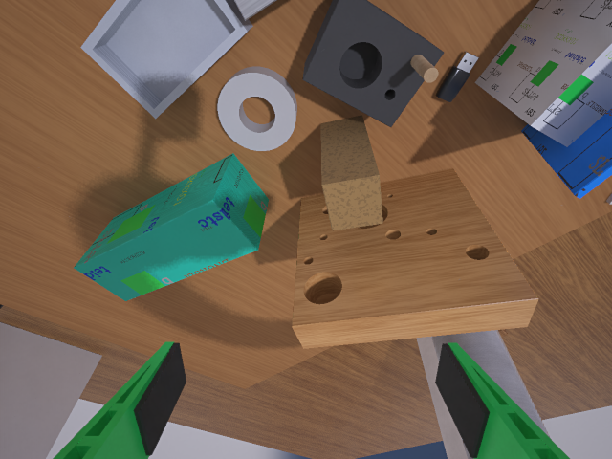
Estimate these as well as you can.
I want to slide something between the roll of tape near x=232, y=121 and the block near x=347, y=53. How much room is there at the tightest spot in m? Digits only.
0.021
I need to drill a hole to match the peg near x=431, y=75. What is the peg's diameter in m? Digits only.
0.008
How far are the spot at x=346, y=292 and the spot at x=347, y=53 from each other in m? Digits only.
0.180
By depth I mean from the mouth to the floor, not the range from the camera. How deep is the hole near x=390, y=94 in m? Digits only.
0.014
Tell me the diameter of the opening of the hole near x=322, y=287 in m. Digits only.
0.032
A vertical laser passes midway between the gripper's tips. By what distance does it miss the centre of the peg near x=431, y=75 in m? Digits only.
0.088
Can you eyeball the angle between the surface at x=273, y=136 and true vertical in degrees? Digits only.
90
